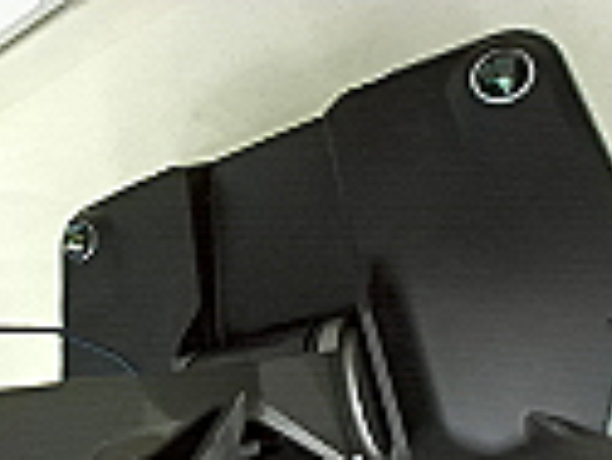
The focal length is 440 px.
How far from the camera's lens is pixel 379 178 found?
1.401ft

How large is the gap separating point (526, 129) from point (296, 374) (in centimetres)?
28.7

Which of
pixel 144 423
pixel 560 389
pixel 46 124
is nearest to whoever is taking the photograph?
pixel 144 423

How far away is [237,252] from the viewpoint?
52.5cm

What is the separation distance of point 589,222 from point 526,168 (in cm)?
6.7

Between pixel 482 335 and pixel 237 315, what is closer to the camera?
pixel 482 335

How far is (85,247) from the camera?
57.4cm

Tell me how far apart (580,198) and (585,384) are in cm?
14.8

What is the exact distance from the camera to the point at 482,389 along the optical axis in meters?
0.358

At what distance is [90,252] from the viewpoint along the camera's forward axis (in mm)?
574

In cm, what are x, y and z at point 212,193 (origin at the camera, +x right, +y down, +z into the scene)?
(-11.8, -4.7, 56.5)

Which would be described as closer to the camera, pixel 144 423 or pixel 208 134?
pixel 144 423

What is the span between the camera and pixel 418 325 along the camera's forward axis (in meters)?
0.382

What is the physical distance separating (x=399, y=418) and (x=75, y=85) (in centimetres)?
100.6

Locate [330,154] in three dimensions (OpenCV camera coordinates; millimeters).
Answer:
(28, -87, 504)

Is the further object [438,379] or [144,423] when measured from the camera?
[438,379]

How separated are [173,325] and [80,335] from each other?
15.2 centimetres

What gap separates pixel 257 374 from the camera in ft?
0.949

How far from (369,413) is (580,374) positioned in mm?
165

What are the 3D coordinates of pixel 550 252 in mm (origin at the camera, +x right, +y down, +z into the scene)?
(202, 18, 362)

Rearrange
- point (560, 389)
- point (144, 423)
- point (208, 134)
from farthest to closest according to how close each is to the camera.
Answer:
point (208, 134), point (560, 389), point (144, 423)

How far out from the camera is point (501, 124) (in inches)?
15.56

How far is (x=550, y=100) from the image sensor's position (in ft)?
1.257
